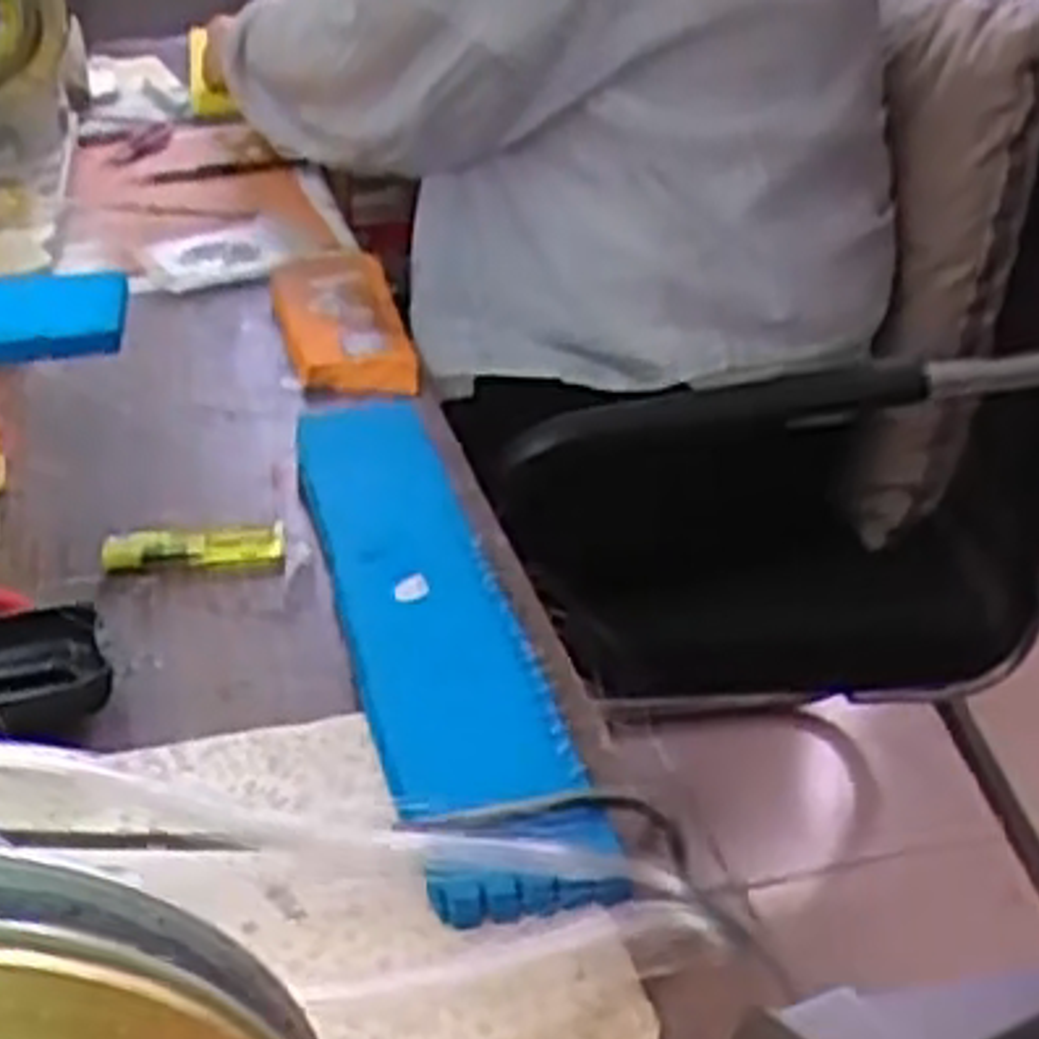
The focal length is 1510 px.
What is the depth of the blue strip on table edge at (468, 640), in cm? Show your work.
Edge pixels: (346, 404), (542, 916)
Physical size ≈ 21.2 cm
Size in the image = sqrt((542 - 346)^2 + (916 - 404)^2) = 548 px
Depth = focal length * physical size / size in the image = 1510 * 21.2 / 548 = 58.4 cm
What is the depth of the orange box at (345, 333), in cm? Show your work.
Edge pixels: (273, 271), (417, 393)
Physical size ≈ 10.5 cm
Size in the image = sqrt((417 - 273)^2 + (393 - 271)^2) = 189 px
Depth = focal length * physical size / size in the image = 1510 * 10.5 / 189 = 83.9 cm
